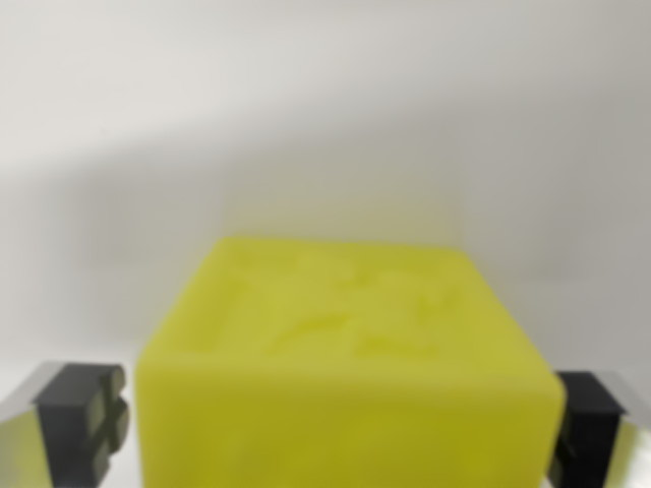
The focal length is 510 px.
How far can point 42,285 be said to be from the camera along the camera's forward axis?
11.5cm

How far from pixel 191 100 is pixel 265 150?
0.017 m

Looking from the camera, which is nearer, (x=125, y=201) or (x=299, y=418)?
(x=299, y=418)

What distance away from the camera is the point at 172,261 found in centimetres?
11.3

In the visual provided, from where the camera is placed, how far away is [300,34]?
9.9cm

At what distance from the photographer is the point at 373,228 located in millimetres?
111

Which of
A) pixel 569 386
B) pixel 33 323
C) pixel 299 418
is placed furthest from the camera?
pixel 33 323

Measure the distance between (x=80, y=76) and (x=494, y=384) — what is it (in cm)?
9.4

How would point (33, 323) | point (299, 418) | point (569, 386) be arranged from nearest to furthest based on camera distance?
point (299, 418)
point (569, 386)
point (33, 323)

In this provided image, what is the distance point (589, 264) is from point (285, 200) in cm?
6.7

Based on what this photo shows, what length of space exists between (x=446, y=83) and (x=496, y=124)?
0.043 ft

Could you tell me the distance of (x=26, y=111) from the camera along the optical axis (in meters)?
0.104

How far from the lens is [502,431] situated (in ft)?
0.223

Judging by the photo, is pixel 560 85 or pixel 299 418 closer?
pixel 299 418

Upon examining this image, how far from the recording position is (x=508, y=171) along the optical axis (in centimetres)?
10.7

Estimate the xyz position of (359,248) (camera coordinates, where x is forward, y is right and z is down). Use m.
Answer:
(0.109, 0.006, 0.001)

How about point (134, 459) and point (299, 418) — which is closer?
point (299, 418)

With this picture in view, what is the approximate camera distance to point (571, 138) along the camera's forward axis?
0.344 ft

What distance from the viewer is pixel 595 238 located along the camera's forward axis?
0.111 meters

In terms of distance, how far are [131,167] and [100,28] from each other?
2.7 centimetres

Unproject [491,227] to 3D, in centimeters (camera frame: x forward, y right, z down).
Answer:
(11.0, 3.4, -0.4)

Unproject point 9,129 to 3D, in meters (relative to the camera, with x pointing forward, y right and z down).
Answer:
(0.105, -0.065, -0.023)

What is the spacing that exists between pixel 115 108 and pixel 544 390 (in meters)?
0.092
